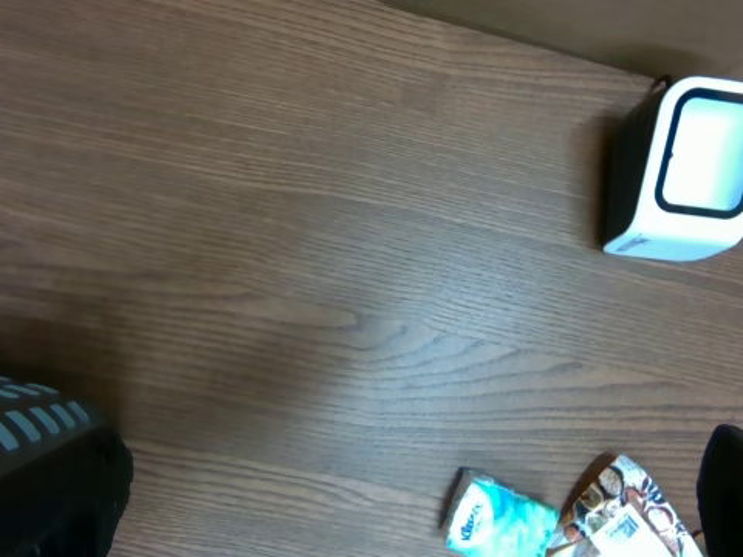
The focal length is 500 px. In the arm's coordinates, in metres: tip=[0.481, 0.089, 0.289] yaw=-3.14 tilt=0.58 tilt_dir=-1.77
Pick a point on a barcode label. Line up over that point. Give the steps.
Barcode label: at (633, 534)
Where the gripper would land: (334, 365)
Offset right in the image ≈ 0.222 m
Offset up in the image ≈ -0.121 m
Image right, in the arm's axes = (cos(yaw), sin(yaw)) = (cos(-3.14), sin(-3.14)) = (-1.000, -0.002)
Image up, in the arm's axes = (-sin(yaw), cos(yaw)) = (0.002, -1.000)
Move = offset right × image right + offset up × image up = 0.222 × (-1.000, -0.002) + (-0.121) × (0.002, -1.000) = (-0.222, 0.121) m
New position = tip + move = (0.481, 0.089) + (-0.222, 0.121) = (0.259, 0.210) m
Distance to move = √((-0.222)² + 0.121²) = 0.253 m
Lined up before moving (within 0.02 m)? 0.253 ≥ 0.02, so no
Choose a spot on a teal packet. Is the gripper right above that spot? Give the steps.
Teal packet: at (499, 523)
Where the gripper would land: (334, 365)
Offset right in the image ≈ 0.119 m
Offset up in the image ≈ -0.110 m
Image right, in the arm's axes = (cos(yaw), sin(yaw)) = (cos(-3.14), sin(-3.14)) = (-1.000, -0.002)
Image up, in the arm's axes = (-sin(yaw), cos(yaw)) = (0.002, -1.000)
Move = offset right × image right + offset up × image up = 0.119 × (-1.000, -0.002) + (-0.110) × (0.002, -1.000) = (-0.119, 0.110) m
New position = tip + move = (0.481, 0.089) + (-0.119, 0.110) = (0.362, 0.199) m
Distance to move = √((-0.119)² + 0.110²) = 0.162 m
Lined up (within 0.02 m)? 0.162 ≥ 0.02, so no
